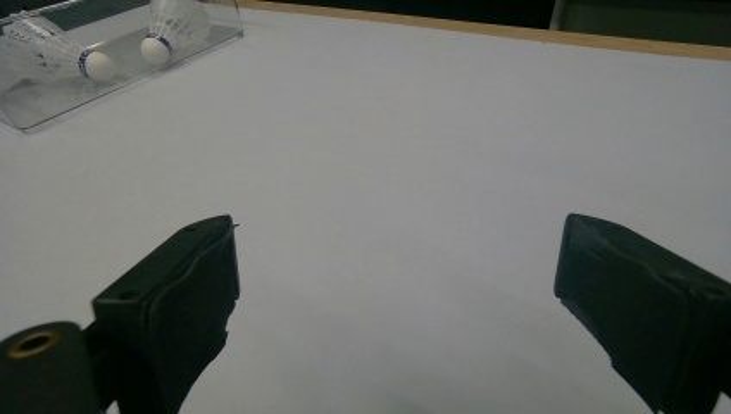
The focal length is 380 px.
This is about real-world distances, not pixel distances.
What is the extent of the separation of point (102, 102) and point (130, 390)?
1.200ft

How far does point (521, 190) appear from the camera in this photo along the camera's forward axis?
0.704ft

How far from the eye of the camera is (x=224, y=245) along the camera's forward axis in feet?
0.276

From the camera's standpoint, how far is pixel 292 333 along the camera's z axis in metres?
0.158

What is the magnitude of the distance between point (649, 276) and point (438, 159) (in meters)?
0.178

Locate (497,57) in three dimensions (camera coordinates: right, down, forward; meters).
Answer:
(0.126, -0.142, 0.356)

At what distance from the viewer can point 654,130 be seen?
25.1cm

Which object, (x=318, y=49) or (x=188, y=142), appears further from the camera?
(x=318, y=49)

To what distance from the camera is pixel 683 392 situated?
0.063m

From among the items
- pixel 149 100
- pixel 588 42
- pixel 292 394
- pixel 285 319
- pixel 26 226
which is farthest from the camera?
pixel 588 42

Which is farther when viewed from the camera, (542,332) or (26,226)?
(26,226)

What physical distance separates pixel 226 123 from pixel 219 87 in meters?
0.073

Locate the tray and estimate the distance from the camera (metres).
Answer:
(54, 95), 0.356 metres

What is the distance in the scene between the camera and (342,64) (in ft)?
1.200

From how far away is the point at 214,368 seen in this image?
0.148 meters

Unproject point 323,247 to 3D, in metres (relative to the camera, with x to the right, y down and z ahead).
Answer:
(-0.021, 0.021, 0.192)

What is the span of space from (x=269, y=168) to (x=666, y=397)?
223mm

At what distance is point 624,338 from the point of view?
0.075 m
